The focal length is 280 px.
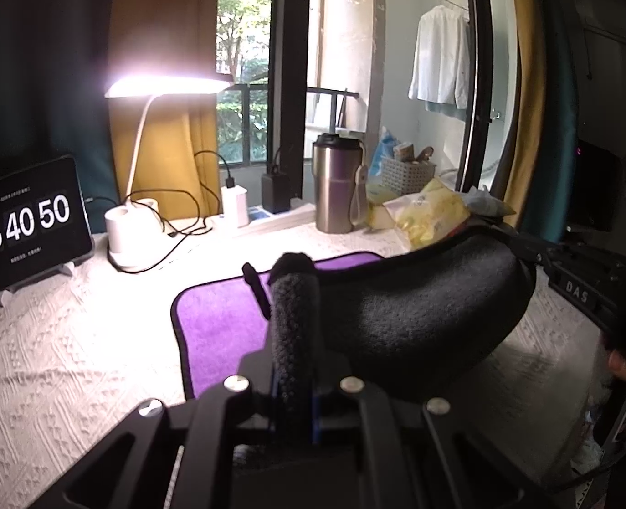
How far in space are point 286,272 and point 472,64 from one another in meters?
1.250

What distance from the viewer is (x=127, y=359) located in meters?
0.211

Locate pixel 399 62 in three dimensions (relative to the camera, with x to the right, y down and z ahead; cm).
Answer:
(79.0, -166.8, 192.9)

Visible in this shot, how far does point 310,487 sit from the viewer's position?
140mm

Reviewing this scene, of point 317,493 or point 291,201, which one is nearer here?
point 317,493

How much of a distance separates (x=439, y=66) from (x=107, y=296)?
6.727 feet

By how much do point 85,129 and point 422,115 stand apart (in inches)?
105.17

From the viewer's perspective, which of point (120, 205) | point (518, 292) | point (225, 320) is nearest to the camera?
point (518, 292)

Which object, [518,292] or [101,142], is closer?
[518,292]

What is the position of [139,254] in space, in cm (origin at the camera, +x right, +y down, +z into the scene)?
(-25.7, -0.1, 35.9)

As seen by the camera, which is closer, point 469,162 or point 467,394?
point 467,394

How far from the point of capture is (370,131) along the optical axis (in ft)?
7.278

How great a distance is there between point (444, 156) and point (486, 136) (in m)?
1.405

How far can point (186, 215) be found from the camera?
0.454 meters

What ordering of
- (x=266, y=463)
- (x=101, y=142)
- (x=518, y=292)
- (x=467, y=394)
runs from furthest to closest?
(x=101, y=142) → (x=467, y=394) → (x=518, y=292) → (x=266, y=463)

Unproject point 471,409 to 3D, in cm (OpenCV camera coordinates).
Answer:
(14.6, 13.6, 19.3)

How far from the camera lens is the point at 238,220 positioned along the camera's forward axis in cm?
42.4

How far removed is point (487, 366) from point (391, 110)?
244.5 centimetres

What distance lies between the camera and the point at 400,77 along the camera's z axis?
201.4cm

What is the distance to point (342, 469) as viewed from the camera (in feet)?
0.505

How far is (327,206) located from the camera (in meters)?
0.463

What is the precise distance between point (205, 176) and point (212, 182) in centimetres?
2.0

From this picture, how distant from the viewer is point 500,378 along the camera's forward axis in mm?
219
